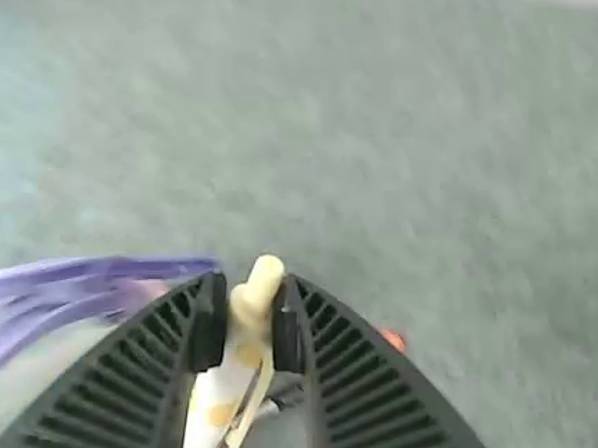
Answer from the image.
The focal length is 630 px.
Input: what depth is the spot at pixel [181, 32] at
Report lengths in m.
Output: 0.490 meters
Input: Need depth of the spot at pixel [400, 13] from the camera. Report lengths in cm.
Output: 46.7 centimeters
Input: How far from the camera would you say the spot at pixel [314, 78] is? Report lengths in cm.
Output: 45.5 centimeters
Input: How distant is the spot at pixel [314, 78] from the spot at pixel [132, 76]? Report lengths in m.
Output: 0.143 meters
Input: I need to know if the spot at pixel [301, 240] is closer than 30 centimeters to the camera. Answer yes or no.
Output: No
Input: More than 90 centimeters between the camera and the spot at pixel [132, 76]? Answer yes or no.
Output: No
